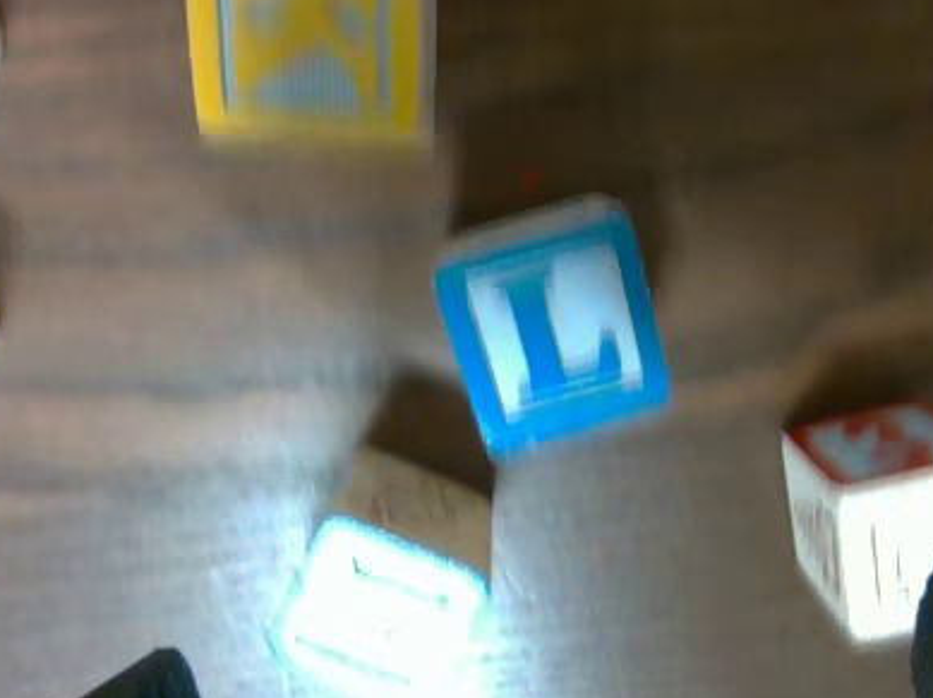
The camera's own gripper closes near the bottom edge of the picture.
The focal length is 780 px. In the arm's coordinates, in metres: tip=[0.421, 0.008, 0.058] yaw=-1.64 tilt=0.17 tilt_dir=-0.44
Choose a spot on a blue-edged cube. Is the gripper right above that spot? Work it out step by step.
Blue-edged cube: pixel (387, 603)
Going straight down, the gripper lands at: (518, 496)
Offset right in the picture: about -0.023 m
Offset up in the picture: about -0.007 m
Picture right, in the arm's axes = (cos(yaw), sin(yaw)) = (cos(-1.64), sin(-1.64)) = (-0.069, -0.998)
Picture up, in the arm's axes = (-sin(yaw), cos(yaw)) = (0.998, -0.069)
Move = offset right * picture right + offset up * picture up = -0.023 * (-0.069, -0.998) + (-0.007) * (0.998, -0.069) = (-0.005, 0.023) m
New position = tip + move = (0.421, 0.008) + (-0.005, 0.023) = (0.416, 0.031) m
Distance to move = sqrt((-0.005)^2 + 0.023^2) = 0.024 m
Lined up (within 0.02 m)? 0.024 >= 0.02, so no
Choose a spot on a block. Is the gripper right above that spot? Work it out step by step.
Block: pixel (540, 277)
Going straight down, the gripper lands at: (518, 496)
Offset right in the picture: about 0.003 m
Offset up in the picture: about 0.047 m
Picture right, in the arm's axes = (cos(yaw), sin(yaw)) = (cos(-1.64), sin(-1.64)) = (-0.069, -0.998)
Picture up, in the arm's axes = (-sin(yaw), cos(yaw)) = (0.998, -0.069)
Move = offset right * picture right + offset up * picture up = 0.003 * (-0.069, -0.998) + 0.047 * (0.998, -0.069) = (0.047, -0.006) m
New position = tip + move = (0.421, 0.008) + (0.047, -0.006) = (0.468, 0.002) m
Distance to move = sqrt(0.047^2 + (-0.006)^2) = 0.047 m
Lined up (within 0.02 m)? 0.047 >= 0.02, so no
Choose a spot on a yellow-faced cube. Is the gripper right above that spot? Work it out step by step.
Yellow-faced cube: pixel (312, 49)
Going straight down, the gripper lands at: (518, 496)
Offset right in the picture: about -0.028 m
Offset up in the picture: about 0.077 m
Picture right, in the arm's axes = (cos(yaw), sin(yaw)) = (cos(-1.64), sin(-1.64)) = (-0.069, -0.998)
Picture up, in the arm's axes = (-sin(yaw), cos(yaw)) = (0.998, -0.069)
Move = offset right * picture right + offset up * picture up = -0.028 * (-0.069, -0.998) + 0.077 * (0.998, -0.069) = (0.079, 0.023) m
New position = tip + move = (0.421, 0.008) + (0.079, 0.023) = (0.500, 0.031) m
Distance to move = sqrt(0.079^2 + 0.023^2) = 0.082 m
Lined up (within 0.02 m)? 0.082 >= 0.02, so no
